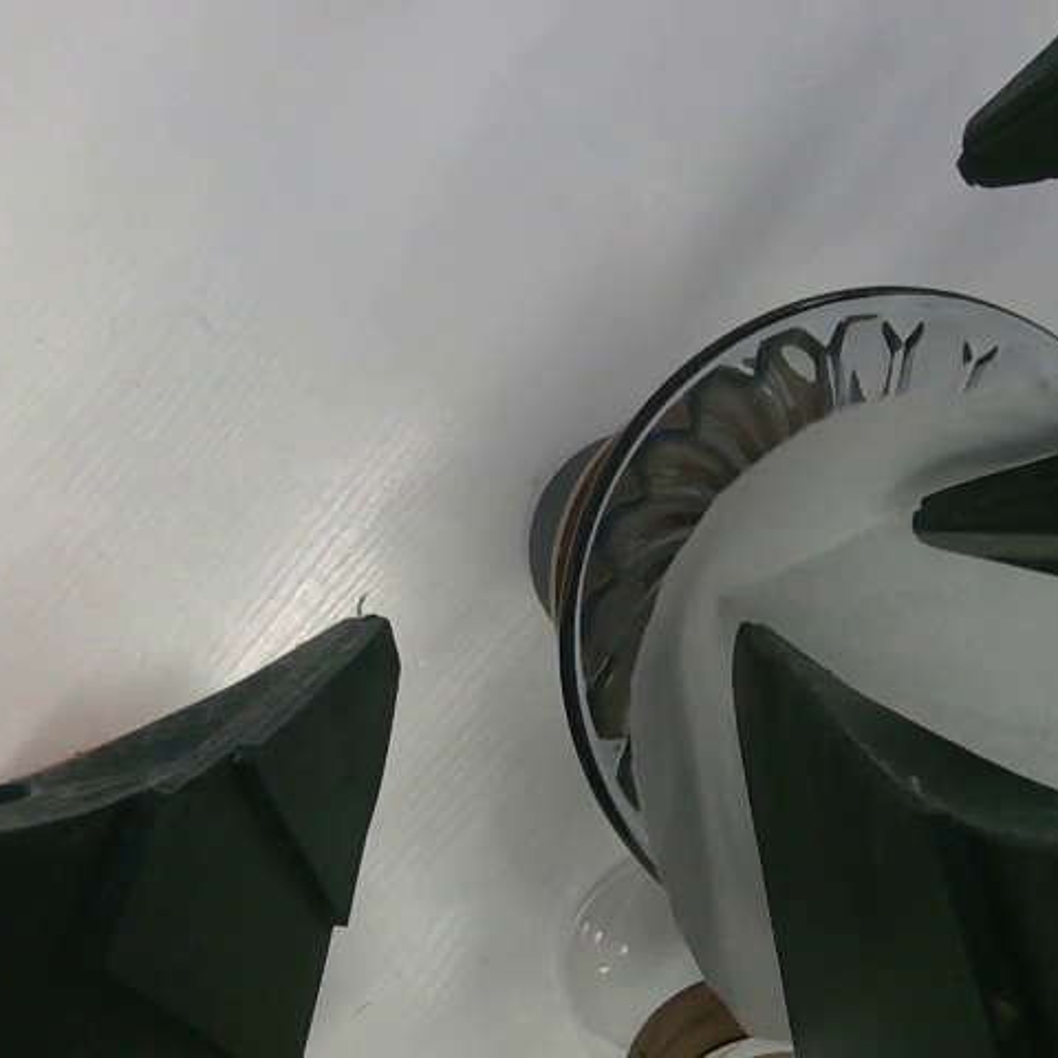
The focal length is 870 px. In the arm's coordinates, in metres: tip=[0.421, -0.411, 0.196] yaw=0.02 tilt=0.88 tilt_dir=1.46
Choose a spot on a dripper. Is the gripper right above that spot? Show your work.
Dripper: at (699, 441)
Where the gripper would land: (560, 631)
Error right in the image: about 0.020 m
Error up in the image: about 0.032 m
Image right, in the arm's axes = (cos(yaw), sin(yaw)) = (cos(0.02), sin(0.02)) = (1.000, 0.020)
Image up, in the arm's axes = (-sin(yaw), cos(yaw)) = (-0.020, 1.000)
Move = error right * image right + error up * image up = 0.020 * (1.000, 0.020) + 0.032 * (-0.020, 1.000) = (0.019, 0.032) m
Target = tip + move = (0.421, -0.411) + (0.019, 0.032) = (0.440, -0.379) m
Length of the move = sqrt(0.019^2 + 0.032^2) = 0.037 m
Lined up (within 0.02 m)? 0.037 >= 0.02, so no
